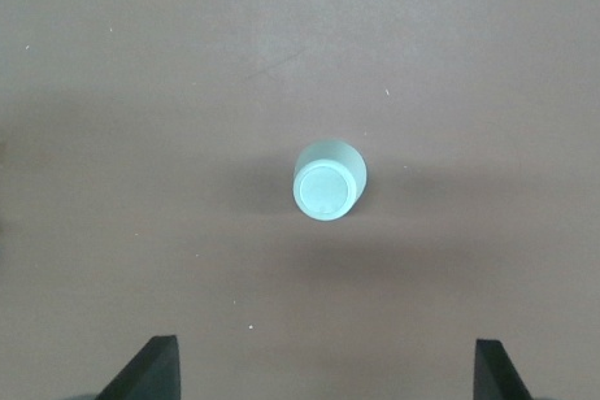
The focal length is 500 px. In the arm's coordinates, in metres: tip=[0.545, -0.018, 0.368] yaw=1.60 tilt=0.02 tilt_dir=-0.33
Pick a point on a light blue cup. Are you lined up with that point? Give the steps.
Light blue cup: pixel (329, 175)
Going straight down, the gripper lands at: (352, 192)
Gap right in the image ≈ -0.021 m
Gap up in the image ≈ 0.017 m
Image right, in the arm's axes = (cos(yaw), sin(yaw)) = (cos(1.60), sin(1.60)) = (-0.029, 1.000)
Image up, in the arm's axes = (-sin(yaw), cos(yaw)) = (-1.000, -0.029)
Move = gap right × image right + gap up × image up = -0.021 × (-0.029, 1.000) + 0.017 × (-1.000, -0.029) = (-0.016, -0.021) m
Goal = tip + move = (0.545, -0.018) + (-0.016, -0.021) = (0.529, -0.039) m
Length of the move = √((-0.016)² + (-0.021)²) = 0.026 m
Lined up (within 0.02 m)? 0.026 ≥ 0.02, so no
